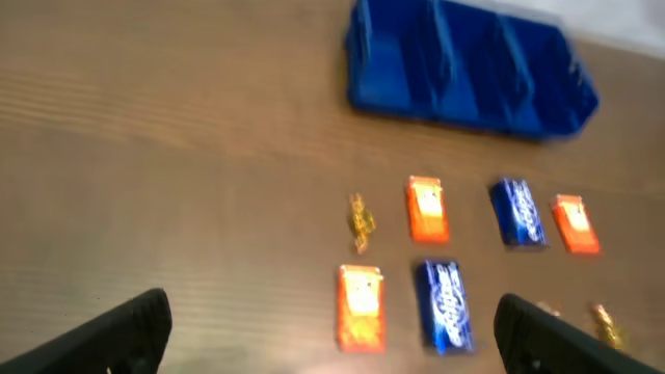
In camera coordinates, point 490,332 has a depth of 31 centimeters.
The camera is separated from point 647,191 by 47 centimeters.
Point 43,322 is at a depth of 24 centimeters.
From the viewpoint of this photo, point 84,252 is 27 centimeters away.
